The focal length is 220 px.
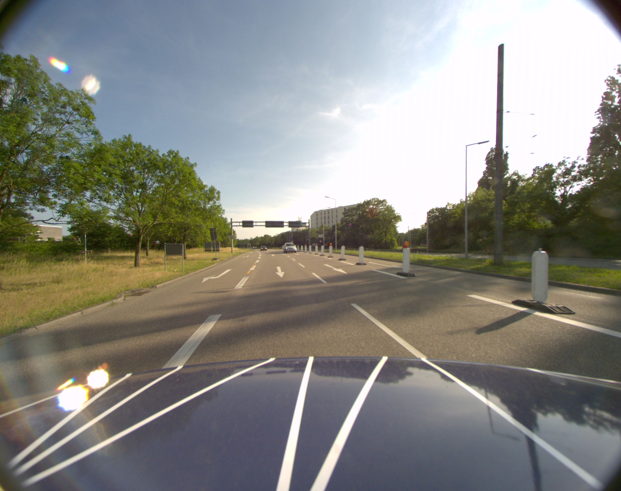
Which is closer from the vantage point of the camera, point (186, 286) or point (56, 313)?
point (56, 313)

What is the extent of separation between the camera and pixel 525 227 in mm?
29162

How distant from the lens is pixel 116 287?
8874 mm

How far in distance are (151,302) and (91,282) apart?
21.1ft

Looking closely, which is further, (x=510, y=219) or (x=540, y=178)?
(x=510, y=219)

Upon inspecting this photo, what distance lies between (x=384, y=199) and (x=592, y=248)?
3747cm

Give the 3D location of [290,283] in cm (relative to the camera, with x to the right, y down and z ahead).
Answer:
(-91, 151, 918)

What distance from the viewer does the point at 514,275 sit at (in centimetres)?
838

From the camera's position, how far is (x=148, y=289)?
8.56 metres

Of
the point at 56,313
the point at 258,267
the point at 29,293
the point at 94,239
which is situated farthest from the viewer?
the point at 94,239

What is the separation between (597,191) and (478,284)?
29.2m

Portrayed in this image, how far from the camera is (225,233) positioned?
69742 mm

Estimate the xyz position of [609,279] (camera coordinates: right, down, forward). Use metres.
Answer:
(9.69, 1.02, 7.09)

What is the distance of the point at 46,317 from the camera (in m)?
5.21

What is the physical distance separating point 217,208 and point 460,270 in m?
23.0

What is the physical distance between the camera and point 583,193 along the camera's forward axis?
23787 millimetres

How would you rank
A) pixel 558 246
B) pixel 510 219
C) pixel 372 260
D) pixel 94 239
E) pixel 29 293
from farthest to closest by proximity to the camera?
pixel 94 239 > pixel 510 219 > pixel 558 246 > pixel 372 260 > pixel 29 293

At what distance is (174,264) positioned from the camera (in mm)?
19452

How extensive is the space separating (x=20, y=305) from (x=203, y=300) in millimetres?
5042

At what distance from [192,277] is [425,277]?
12.2m

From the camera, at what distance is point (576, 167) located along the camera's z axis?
25.1m

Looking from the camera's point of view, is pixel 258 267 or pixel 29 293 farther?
pixel 258 267

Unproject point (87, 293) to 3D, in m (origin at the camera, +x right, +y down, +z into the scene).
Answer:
(-7.75, 1.58, 7.53)
